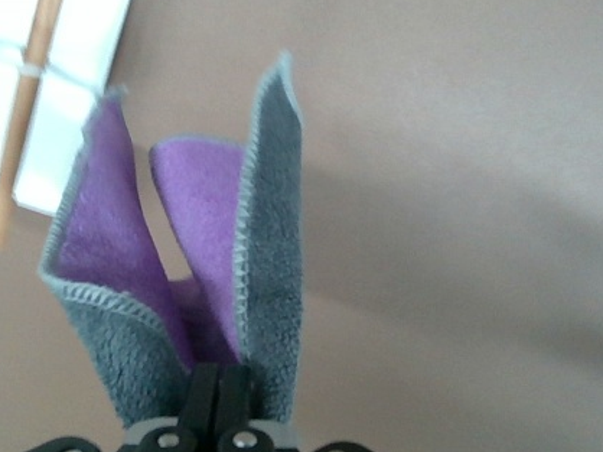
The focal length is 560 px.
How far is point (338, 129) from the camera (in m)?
0.457
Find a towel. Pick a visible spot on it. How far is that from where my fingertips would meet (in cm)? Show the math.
Where the fingertips would meet: at (220, 418), depth ≈ 16.4 cm
Towel: at (146, 327), depth ≈ 15.1 cm
Forward = object depth - fingertip depth = 15.1 - 16.4 = -1.3 cm
Right of the fingertips ≈ -1.9 cm
Down from the fingertips ≈ -3.0 cm
Straight-line distance = √(forward² + right² + down²) = √((-1.3)² + (-1.9)² + (-3.0)²) = 3.8 cm
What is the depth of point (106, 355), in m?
0.151
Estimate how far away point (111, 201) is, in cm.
18.7
